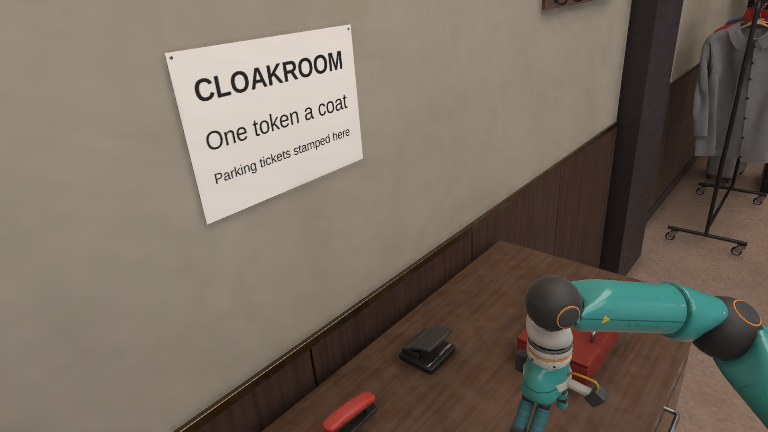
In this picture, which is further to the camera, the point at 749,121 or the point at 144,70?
the point at 749,121

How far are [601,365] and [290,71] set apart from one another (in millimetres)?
980

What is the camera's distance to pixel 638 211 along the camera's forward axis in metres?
2.998

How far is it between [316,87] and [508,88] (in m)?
0.860

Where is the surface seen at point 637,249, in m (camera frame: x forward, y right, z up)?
(3.221, 1.634, -0.216)

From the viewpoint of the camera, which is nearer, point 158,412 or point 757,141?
point 158,412

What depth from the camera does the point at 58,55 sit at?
68.1 centimetres

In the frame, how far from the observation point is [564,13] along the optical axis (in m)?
1.867

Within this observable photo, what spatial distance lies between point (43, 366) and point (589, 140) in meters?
2.283

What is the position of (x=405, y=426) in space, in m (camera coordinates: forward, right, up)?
(1.087, 0.047, -0.458)

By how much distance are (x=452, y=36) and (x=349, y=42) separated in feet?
1.329

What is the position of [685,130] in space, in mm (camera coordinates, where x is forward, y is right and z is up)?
(4101, 2474, 702)

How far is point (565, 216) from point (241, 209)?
1794 millimetres

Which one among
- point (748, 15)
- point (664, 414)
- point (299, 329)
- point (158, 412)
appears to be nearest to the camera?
point (158, 412)

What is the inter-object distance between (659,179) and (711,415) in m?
2.090

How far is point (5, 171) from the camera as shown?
26.18 inches

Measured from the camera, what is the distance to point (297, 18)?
3.161 feet

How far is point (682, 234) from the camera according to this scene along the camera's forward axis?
3.560 m

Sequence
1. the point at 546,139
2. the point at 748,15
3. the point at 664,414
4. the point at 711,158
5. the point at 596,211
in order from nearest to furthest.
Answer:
1. the point at 664,414
2. the point at 546,139
3. the point at 596,211
4. the point at 748,15
5. the point at 711,158

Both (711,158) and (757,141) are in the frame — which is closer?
(757,141)

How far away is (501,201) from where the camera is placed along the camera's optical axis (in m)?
1.817

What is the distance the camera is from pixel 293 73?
98.0cm

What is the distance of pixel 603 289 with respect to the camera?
26.02 inches
